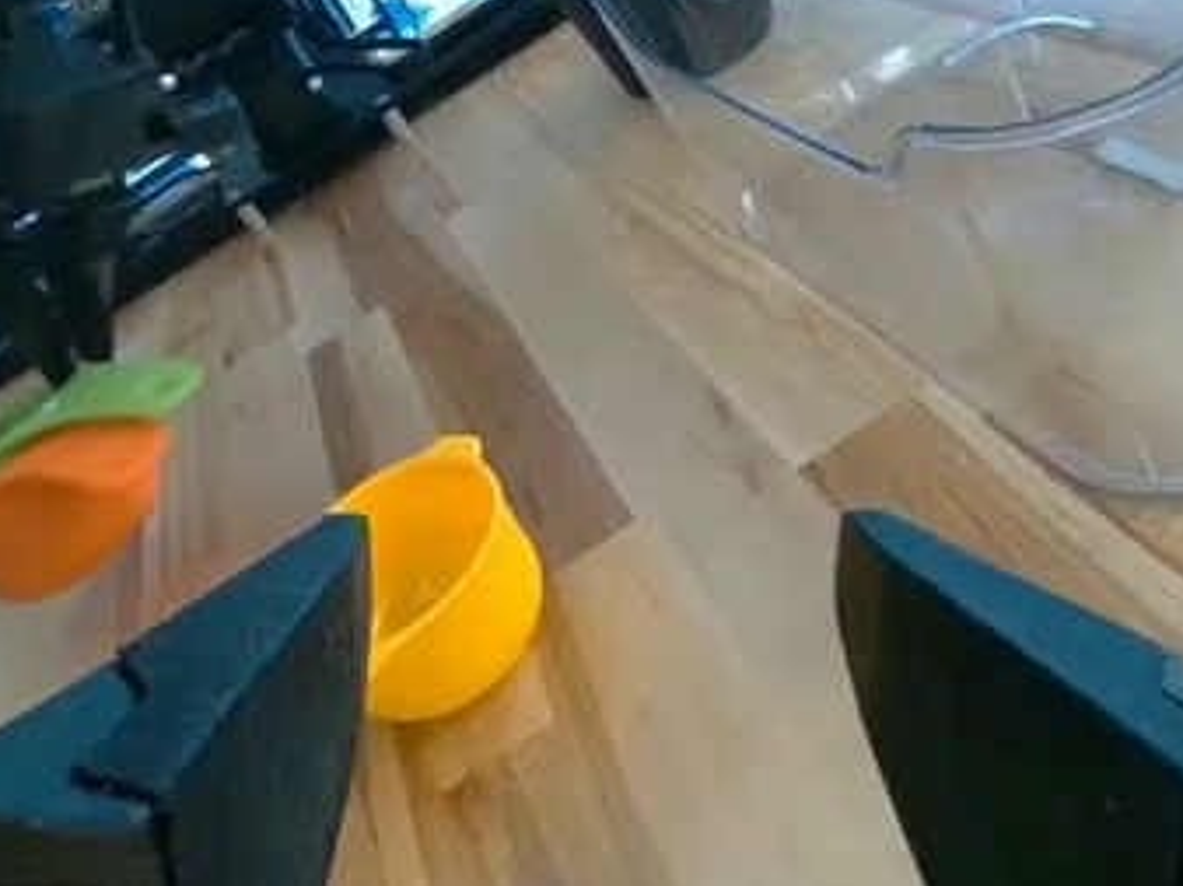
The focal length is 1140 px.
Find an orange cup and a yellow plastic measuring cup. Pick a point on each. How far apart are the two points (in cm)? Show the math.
Orange cup: pixel (36, 523), depth ≈ 39.0 cm
Yellow plastic measuring cup: pixel (414, 506), depth ≈ 33.6 cm
Difference across the image ≈ 13.6 cm
Depth difference = 39.0 - 33.6 = 5.4 cm
Straight-line distance = sqrt(difference across the image^2 + depth difference^2) = sqrt(13.6^2 + 5.4^2) = 14.6 cm
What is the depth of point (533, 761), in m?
0.28
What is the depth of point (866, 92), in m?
0.45
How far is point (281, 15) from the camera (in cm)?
69.0
